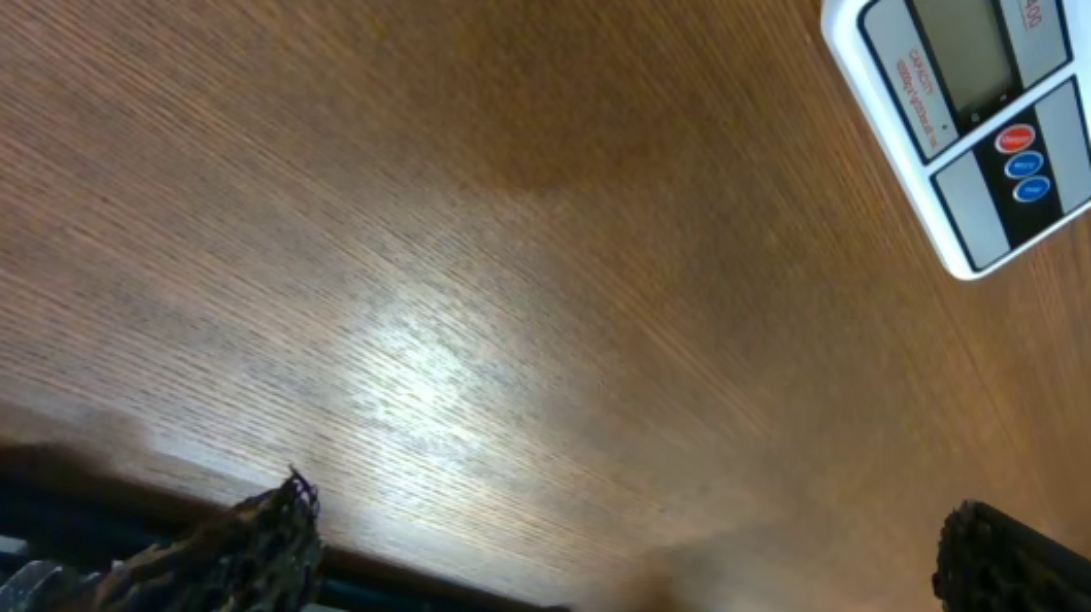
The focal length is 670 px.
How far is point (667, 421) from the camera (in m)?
0.28
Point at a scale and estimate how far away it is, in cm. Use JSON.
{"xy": [1003, 23], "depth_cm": 20.1}
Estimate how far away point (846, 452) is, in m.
0.35
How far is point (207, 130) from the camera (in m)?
0.16
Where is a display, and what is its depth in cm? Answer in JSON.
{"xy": [953, 3], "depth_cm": 19.2}
